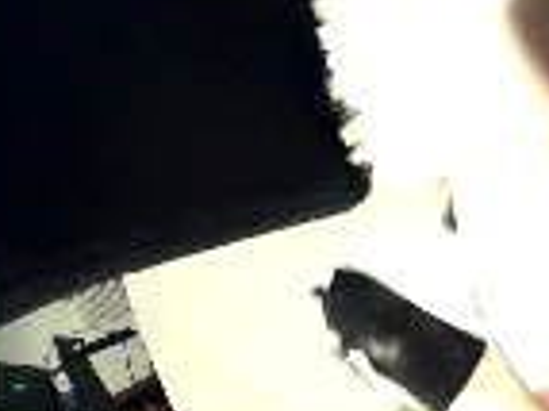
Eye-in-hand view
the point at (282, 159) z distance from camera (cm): 7.4
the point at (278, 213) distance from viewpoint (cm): 6.8
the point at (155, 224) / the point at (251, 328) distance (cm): 13.4
